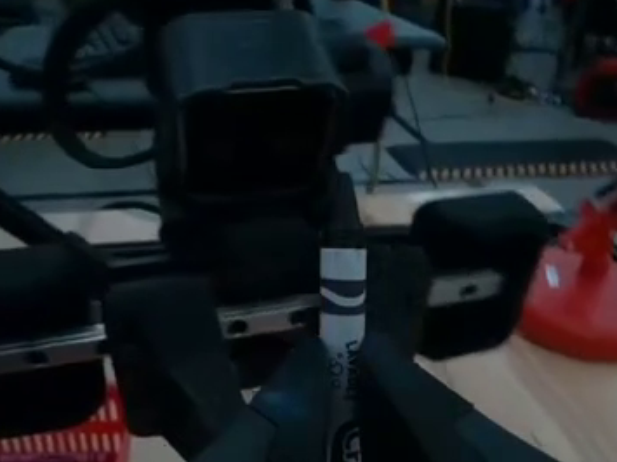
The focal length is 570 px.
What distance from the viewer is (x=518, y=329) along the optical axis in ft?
1.61

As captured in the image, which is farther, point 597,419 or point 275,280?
point 597,419

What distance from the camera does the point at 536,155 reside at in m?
3.08

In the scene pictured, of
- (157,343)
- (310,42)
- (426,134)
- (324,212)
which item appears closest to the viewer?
(157,343)

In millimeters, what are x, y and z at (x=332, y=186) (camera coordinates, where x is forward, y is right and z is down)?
(196, 8, -15)

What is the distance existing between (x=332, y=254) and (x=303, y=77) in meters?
0.08

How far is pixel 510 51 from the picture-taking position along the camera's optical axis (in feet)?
14.00

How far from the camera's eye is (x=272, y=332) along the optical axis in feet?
0.61

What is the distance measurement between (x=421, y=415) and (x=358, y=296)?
0.04m

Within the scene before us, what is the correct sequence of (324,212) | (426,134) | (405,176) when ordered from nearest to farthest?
(324,212), (405,176), (426,134)

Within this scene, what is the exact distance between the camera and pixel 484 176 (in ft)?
9.14

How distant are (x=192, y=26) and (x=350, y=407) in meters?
0.13

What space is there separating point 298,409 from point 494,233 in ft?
0.41

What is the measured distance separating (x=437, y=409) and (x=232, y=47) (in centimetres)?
12.8

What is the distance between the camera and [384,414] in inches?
3.07

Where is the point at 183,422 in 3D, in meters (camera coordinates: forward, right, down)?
(0.144, -0.033, 0.050)

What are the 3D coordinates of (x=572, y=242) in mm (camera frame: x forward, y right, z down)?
(508, 233, 11)

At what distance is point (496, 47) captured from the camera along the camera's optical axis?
4206mm

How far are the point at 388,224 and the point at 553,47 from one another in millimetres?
4287

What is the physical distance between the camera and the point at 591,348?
46.1cm

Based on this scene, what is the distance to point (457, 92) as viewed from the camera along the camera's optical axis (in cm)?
405.0

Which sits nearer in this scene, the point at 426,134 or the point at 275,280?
the point at 275,280

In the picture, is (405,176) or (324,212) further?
(405,176)
